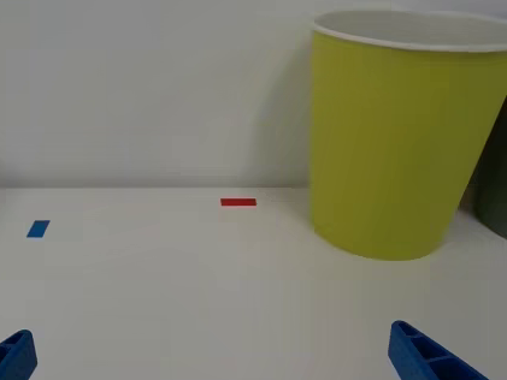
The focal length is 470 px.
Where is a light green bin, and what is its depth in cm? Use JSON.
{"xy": [399, 137], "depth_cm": 42.8}
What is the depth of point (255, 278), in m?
0.486
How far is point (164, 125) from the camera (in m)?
0.607
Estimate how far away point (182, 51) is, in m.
0.559
